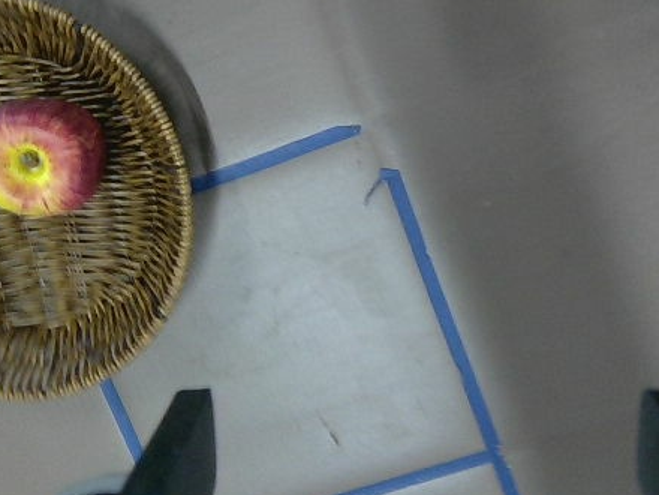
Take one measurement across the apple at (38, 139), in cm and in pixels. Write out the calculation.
Actual size ≈ 6.5 cm
Opposite edges: (38, 98), (38, 215)
Size in pixels = 215 − 98 = 117 px
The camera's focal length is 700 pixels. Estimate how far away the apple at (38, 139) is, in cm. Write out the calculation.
Depth = focal length × actual size ÷ size in pixels = 700 × 6.5 ÷ 117 = 38.9 cm
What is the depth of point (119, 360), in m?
0.441
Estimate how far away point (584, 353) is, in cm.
46.2
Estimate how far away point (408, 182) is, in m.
0.445
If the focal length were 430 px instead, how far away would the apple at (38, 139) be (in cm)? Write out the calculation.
Depth = focal length × actual size ÷ size in pixels = 430 × 6.5 ÷ 117 = 23.9 cm
